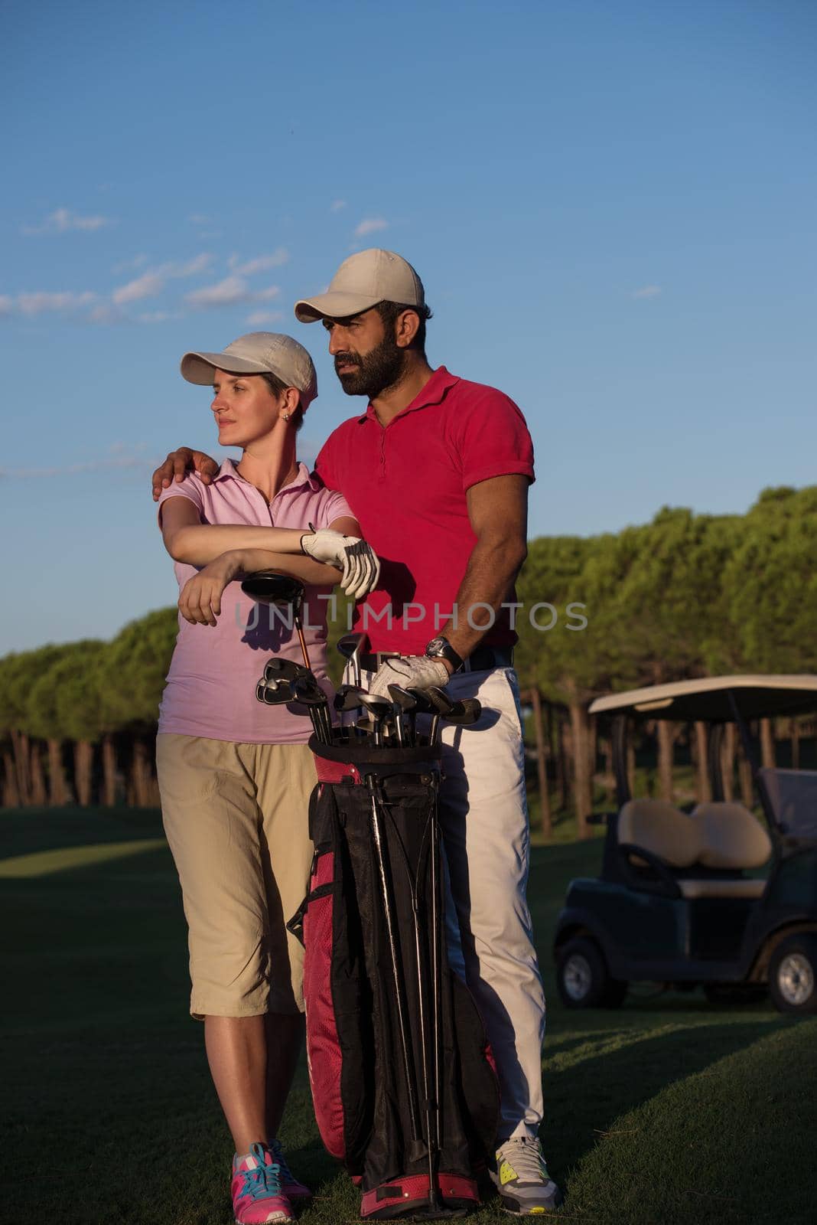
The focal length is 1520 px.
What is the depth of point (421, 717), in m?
3.69
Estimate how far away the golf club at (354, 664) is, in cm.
387.5
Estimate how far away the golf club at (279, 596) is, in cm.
388.1
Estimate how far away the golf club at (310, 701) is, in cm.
381.2
